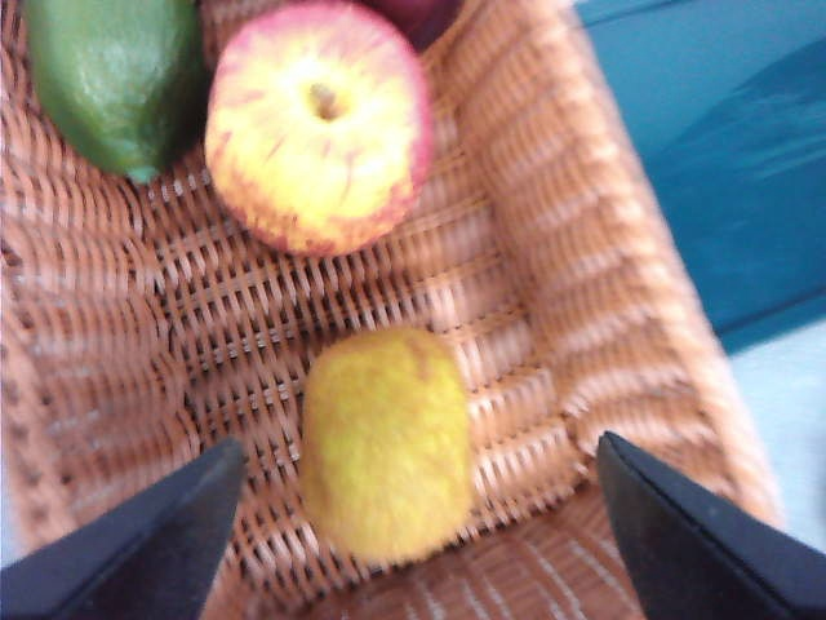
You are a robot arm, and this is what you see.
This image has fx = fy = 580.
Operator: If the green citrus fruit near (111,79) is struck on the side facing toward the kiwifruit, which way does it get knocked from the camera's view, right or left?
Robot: left
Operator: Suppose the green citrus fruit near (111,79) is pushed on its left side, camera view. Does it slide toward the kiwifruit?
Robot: yes
